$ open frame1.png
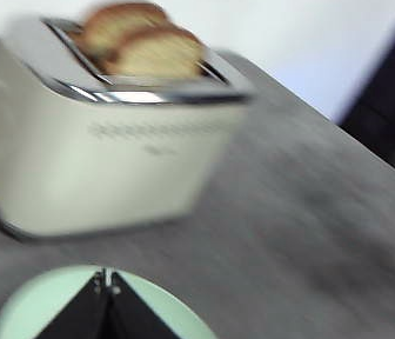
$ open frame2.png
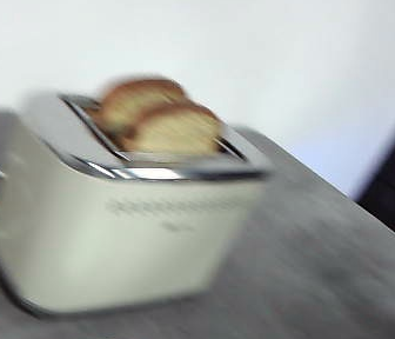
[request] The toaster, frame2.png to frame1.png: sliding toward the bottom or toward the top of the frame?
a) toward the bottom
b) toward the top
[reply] b)
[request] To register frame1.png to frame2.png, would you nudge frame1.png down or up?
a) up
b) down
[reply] b)
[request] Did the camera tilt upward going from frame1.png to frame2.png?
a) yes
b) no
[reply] a)
